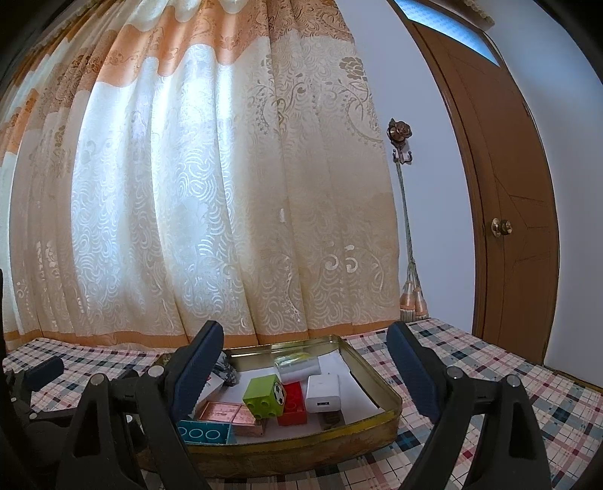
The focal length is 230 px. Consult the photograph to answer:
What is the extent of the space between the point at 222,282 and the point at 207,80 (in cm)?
43.3

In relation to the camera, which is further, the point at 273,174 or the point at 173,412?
the point at 273,174

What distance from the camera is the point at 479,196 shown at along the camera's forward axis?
0.551 m

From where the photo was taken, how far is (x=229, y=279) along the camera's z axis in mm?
404

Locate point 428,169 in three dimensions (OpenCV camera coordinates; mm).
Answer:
(330, -241, 518)

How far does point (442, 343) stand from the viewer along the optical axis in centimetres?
34.5

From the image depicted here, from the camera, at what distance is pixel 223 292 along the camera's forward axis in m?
0.405

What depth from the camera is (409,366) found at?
8.3 cm

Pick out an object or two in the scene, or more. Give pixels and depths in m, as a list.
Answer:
- copper-pink flat case (230,412): 0.206 m
- red brick (293,403): 0.221 m
- white charger (321,388): 0.225 m
- lime brick (264,395): 0.193 m

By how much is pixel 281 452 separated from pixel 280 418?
0.218 feet

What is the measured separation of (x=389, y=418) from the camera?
15.5cm

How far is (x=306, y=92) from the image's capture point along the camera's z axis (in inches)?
14.39

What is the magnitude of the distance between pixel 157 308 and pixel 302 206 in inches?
13.75

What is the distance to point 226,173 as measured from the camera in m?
0.398

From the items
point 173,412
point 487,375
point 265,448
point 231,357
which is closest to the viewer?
point 173,412

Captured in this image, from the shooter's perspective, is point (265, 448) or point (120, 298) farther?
point (120, 298)

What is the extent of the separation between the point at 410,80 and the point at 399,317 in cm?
70.0

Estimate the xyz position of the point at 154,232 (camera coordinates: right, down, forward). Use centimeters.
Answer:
(-28.5, -5.2, 37.3)
